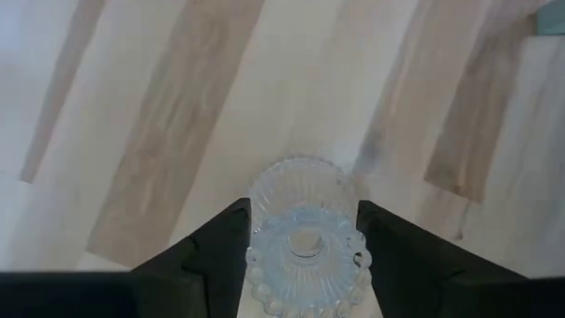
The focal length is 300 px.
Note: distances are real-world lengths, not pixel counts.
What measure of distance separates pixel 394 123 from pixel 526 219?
0.103 m

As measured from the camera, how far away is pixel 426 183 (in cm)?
18.9

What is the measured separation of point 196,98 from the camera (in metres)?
0.183

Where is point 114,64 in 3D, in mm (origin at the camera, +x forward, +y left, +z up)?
(181, 102, 57)

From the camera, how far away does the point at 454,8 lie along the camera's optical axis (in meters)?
0.192

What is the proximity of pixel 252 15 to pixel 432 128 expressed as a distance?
0.430 ft

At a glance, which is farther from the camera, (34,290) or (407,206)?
(407,206)

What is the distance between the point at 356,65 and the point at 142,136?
0.451 feet

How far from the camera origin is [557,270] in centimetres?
19.1

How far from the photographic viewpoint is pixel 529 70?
194 millimetres

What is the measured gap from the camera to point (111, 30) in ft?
0.596

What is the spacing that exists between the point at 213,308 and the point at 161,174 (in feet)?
0.435

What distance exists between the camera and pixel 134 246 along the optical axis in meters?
0.180

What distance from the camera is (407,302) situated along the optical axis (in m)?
0.073

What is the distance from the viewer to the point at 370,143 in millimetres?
188

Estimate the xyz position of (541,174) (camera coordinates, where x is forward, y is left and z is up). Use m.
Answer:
(0.192, -0.162, -0.009)

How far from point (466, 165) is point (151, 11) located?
0.216 metres

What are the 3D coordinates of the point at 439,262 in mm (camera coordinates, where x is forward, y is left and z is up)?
(64, -33, -22)

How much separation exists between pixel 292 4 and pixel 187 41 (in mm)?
68

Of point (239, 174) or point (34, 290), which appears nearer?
point (34, 290)

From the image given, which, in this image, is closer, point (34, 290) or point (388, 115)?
point (34, 290)
